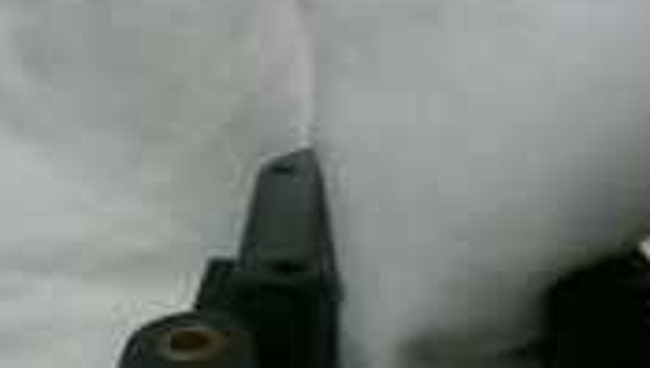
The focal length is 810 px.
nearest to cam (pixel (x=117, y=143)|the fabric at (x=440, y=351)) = The fabric at (x=440, y=351)
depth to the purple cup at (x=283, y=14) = Can't see any purple cup
